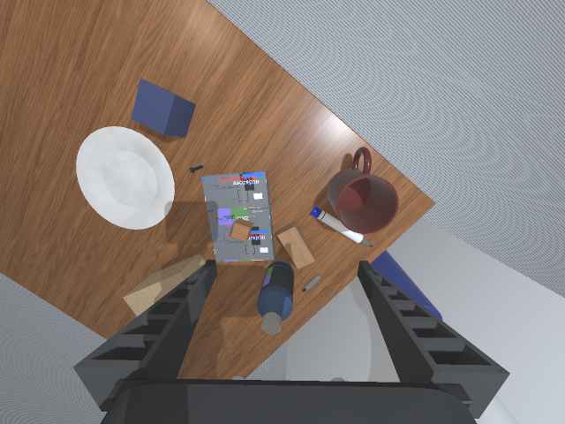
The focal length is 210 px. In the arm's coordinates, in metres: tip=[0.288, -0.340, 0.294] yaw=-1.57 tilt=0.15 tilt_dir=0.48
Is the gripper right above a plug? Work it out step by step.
Plug: at (312, 283)
Going straight down, the gripper lands at: (295, 195)
Offset right in the image: about 0.036 m
Offset up in the image: about -0.184 m
Image right, in the arm's axes = (cos(yaw), sin(yaw)) = (cos(-1.57), sin(-1.57)) = (0.001, -1.000)
Image up, in the arm's axes = (-sin(yaw), cos(yaw)) = (1.000, 0.001)
Move = offset right * image right + offset up * image up = 0.036 * (0.001, -1.000) + (-0.184) * (1.000, 0.001) = (-0.184, -0.036) m
New position = tip + move = (0.288, -0.340) + (-0.184, -0.036) = (0.104, -0.376) m
Length of the move = sqrt((-0.184)^2 + (-0.036)^2) = 0.187 m
Lined up (within 0.02 m)? 0.187 >= 0.02, so no
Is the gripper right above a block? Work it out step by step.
Block: at (296, 245)
Going straight down, the gripper lands at: (295, 195)
Offset right in the image: about 0.002 m
Offset up in the image: about -0.088 m
Image right, in the arm's axes = (cos(yaw), sin(yaw)) = (cos(-1.57), sin(-1.57)) = (0.001, -1.000)
Image up, in the arm's axes = (-sin(yaw), cos(yaw)) = (1.000, 0.001)
Move = offset right * image right + offset up * image up = 0.002 * (0.001, -1.000) + (-0.088) * (1.000, 0.001) = (-0.088, -0.002) m
New position = tip + move = (0.288, -0.340) + (-0.088, -0.002) = (0.200, -0.342) m
Length of the move = sqrt((-0.088)^2 + (-0.002)^2) = 0.088 m
Lined up (within 0.02 m)? 0.088 >= 0.02, so no
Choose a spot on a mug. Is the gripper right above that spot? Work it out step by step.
Mug: at (362, 197)
Going straight down, the gripper lands at: (295, 195)
Offset right in the image: about 0.123 m
Offset up in the image: about -0.002 m
Image right, in the arm's axes = (cos(yaw), sin(yaw)) = (cos(-1.57), sin(-1.57)) = (0.001, -1.000)
Image up, in the arm's axes = (-sin(yaw), cos(yaw)) = (1.000, 0.001)
Move = offset right * image right + offset up * image up = 0.123 * (0.001, -1.000) + (-0.002) * (1.000, 0.001) = (-0.002, -0.123) m
New position = tip + move = (0.288, -0.340) + (-0.002, -0.123) = (0.286, -0.463) m
Length of the move = sqrt((-0.002)^2 + (-0.123)^2) = 0.123 m
Lined up (within 0.02 m)? 0.123 >= 0.02, so no
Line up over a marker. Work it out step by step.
Marker: at (338, 226)
Going straight down, the gripper lands at: (295, 195)
Offset right in the image: about 0.081 m
Offset up in the image: about -0.055 m
Image right, in the arm's axes = (cos(yaw), sin(yaw)) = (cos(-1.57), sin(-1.57)) = (0.001, -1.000)
Image up, in the arm's axes = (-sin(yaw), cos(yaw)) = (1.000, 0.001)
Move = offset right * image right + offset up * image up = 0.081 * (0.001, -1.000) + (-0.055) * (1.000, 0.001) = (-0.055, -0.081) m
New position = tip + move = (0.288, -0.340) + (-0.055, -0.081) = (0.233, -0.421) m
Length of the move = sqrt((-0.055)^2 + (-0.081)^2) = 0.098 m
Lined up before moving (within 0.02 m)? 0.098 >= 0.02, so no
